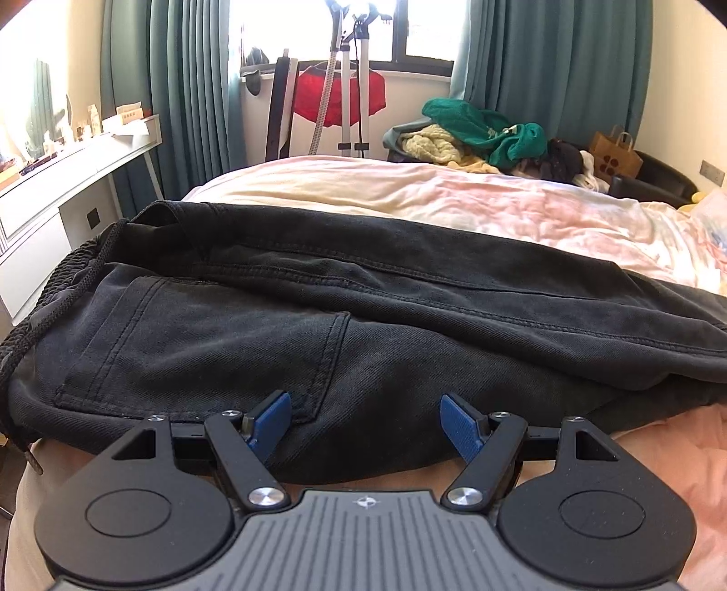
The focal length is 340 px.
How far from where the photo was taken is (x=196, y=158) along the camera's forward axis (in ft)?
4.818

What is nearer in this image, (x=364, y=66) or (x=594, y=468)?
(x=594, y=468)

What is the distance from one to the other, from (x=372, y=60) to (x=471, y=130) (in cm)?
66.5

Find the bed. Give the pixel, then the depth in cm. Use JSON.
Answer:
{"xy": [455, 200], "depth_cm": 50.8}

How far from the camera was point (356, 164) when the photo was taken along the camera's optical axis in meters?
0.560

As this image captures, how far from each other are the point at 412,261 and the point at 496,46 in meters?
1.691

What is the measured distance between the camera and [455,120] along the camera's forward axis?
1.311 metres

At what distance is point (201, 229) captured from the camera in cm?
26.9

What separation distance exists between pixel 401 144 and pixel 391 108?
320 mm

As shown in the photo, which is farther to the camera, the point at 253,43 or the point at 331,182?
the point at 253,43

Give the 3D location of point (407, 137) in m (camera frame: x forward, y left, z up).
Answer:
(1.362, -0.177, 0.808)

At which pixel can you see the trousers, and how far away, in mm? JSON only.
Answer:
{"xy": [318, 318], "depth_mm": 210}

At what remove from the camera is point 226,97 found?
1285 mm

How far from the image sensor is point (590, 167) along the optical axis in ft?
3.960

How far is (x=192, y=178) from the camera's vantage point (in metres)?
1.543

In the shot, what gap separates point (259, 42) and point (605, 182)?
1878 millimetres

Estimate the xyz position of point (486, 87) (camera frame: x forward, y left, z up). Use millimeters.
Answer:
(1350, -601, 1165)

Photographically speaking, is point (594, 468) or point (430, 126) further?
point (430, 126)

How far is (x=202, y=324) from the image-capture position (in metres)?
0.202
